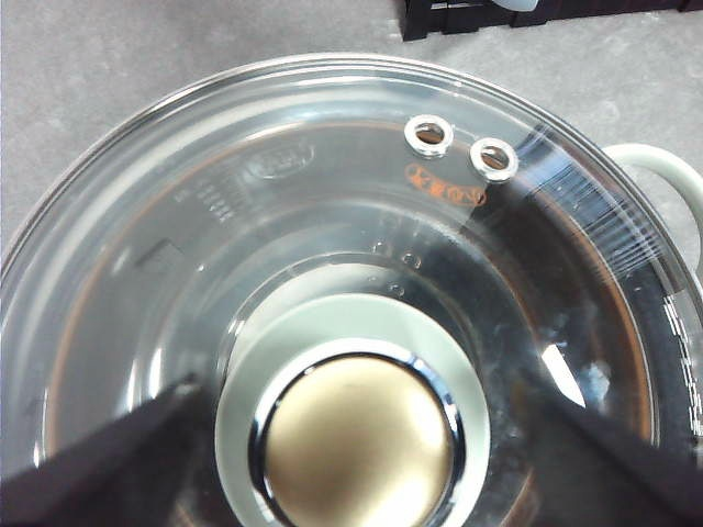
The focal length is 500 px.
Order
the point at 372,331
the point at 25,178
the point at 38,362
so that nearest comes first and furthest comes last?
the point at 372,331
the point at 38,362
the point at 25,178

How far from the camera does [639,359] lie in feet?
0.57

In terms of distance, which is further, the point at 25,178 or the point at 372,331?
the point at 25,178

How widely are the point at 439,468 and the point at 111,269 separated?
0.415 ft

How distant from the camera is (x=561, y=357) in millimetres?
176

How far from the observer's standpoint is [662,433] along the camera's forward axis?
17.0 centimetres

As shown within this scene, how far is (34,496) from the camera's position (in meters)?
0.07

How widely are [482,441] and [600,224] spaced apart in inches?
3.56

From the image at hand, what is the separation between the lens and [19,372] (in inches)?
6.31

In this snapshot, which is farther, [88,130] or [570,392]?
[88,130]

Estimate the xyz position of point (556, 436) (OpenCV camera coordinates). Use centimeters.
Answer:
(3.7, 3.4, 9.8)

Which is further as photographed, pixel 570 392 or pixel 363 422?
pixel 570 392

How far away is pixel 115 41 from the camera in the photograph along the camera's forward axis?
12.81 inches

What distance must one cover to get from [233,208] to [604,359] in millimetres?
140

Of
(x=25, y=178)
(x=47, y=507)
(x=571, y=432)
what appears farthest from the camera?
(x=25, y=178)

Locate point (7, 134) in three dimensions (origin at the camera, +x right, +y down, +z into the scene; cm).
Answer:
(-22.5, -8.1, 31.3)

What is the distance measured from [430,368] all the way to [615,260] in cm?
9.8

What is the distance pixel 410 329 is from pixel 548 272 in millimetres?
74

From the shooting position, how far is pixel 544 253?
0.17m

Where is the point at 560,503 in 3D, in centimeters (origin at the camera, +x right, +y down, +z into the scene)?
(3.8, 4.7, 9.8)

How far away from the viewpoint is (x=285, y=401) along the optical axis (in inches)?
4.15

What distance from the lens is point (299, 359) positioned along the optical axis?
0.11m

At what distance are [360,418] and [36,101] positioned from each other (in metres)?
0.33
